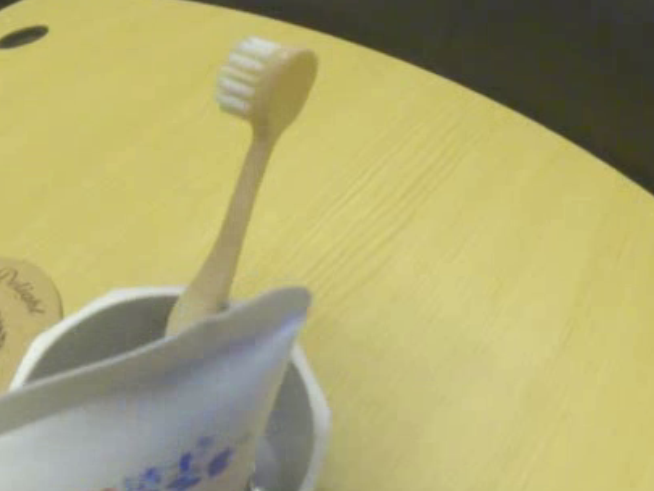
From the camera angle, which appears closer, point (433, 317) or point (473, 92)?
point (433, 317)

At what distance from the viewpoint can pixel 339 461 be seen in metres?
0.21

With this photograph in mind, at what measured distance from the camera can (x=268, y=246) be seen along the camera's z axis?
0.934 ft

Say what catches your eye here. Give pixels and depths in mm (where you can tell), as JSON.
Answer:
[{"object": "white cup", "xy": [317, 435]}, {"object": "wooden desktop", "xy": [570, 357], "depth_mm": 263}, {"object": "wooden toothbrush", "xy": [247, 197]}, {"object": "toothpaste tube", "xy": [117, 454]}]

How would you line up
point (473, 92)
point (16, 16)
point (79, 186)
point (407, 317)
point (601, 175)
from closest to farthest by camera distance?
point (407, 317) → point (79, 186) → point (601, 175) → point (473, 92) → point (16, 16)

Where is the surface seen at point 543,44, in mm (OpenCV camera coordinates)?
(185, -204, 382)

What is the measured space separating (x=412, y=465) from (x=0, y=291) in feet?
0.78

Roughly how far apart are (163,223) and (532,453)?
0.787 feet

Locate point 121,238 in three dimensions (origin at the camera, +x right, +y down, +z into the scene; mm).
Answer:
(-113, -8, 276)

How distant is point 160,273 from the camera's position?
0.26 metres

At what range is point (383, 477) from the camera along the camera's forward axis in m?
0.21

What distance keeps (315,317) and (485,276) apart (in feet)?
0.34

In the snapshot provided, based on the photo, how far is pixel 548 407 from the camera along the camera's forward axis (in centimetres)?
24.0

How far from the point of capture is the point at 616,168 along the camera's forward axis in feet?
1.34

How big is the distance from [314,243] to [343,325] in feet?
0.19

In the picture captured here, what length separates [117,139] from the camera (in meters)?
0.33

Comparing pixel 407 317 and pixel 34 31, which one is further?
pixel 34 31

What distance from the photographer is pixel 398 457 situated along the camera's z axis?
214 millimetres
